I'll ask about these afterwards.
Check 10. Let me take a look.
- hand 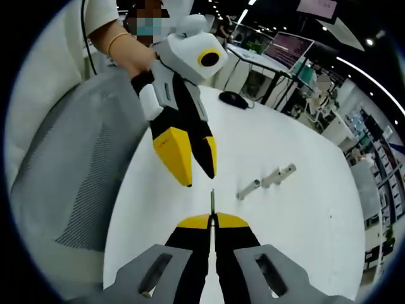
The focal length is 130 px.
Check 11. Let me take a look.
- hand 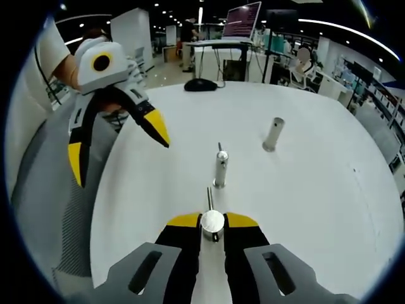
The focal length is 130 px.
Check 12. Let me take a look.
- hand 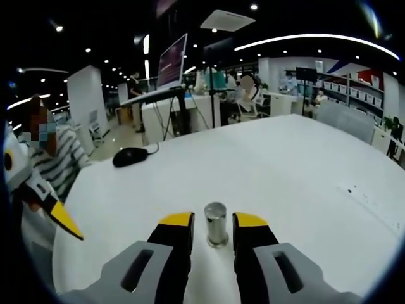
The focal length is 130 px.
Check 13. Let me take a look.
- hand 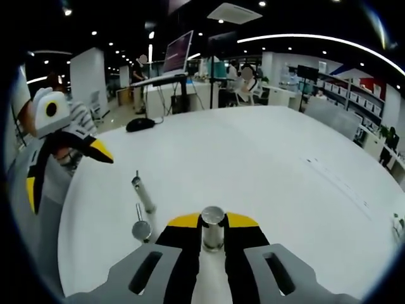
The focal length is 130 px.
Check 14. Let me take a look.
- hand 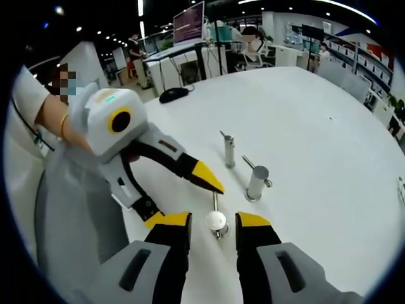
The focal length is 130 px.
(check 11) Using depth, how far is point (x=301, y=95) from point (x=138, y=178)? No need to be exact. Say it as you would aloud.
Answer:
Twenty-six inches
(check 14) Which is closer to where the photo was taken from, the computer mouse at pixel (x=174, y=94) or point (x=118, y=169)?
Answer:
Point (x=118, y=169)
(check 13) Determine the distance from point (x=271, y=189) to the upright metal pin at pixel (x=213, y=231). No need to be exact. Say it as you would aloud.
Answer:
Six inches
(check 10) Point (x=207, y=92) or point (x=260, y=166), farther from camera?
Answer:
Point (x=207, y=92)
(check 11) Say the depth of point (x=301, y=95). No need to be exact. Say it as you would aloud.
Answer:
Eighteen inches
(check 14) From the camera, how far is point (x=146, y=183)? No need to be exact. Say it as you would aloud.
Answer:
Nine inches
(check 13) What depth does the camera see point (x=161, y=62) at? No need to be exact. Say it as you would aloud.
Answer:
One hundred sixty inches
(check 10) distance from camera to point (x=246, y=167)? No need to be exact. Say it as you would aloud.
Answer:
Twelve inches
